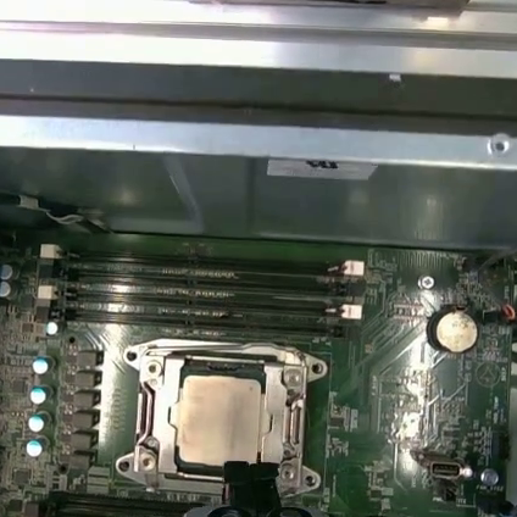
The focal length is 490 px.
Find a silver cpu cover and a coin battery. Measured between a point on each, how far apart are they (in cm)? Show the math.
Silver cpu cover: pixel (150, 407), depth ≈ 24.1 cm
Coin battery: pixel (456, 331), depth ≈ 23.5 cm
Offset in the image plane ≈ 15.5 cm
Depth offset = 24.1 - 23.5 = 0.6 cm
Distance = sqrt(offset in the image plane^2 + depth offset^2) = sqrt(15.5^2 + 0.6^2) = 15.5 cm
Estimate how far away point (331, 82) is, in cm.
9.8
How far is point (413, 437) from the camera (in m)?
0.24
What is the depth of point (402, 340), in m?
0.24
